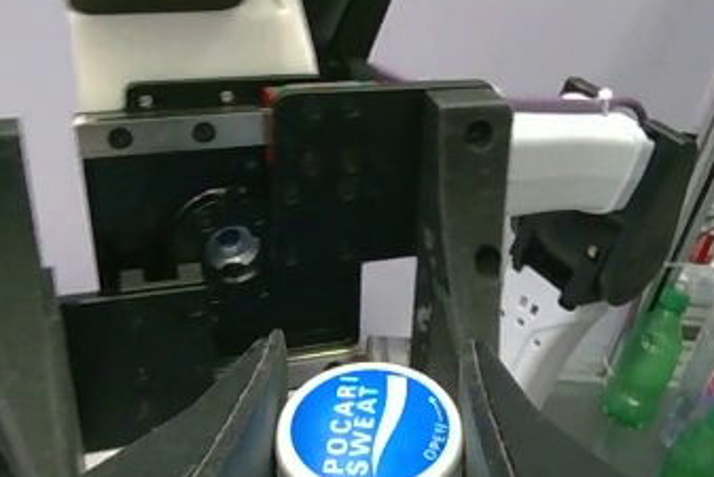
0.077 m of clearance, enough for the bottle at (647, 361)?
Yes
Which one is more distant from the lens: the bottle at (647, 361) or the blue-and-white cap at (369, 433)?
The bottle lies farther out.
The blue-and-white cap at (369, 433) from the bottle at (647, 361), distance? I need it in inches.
It's about 32.6 in.
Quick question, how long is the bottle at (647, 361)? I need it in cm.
around 16.1 cm
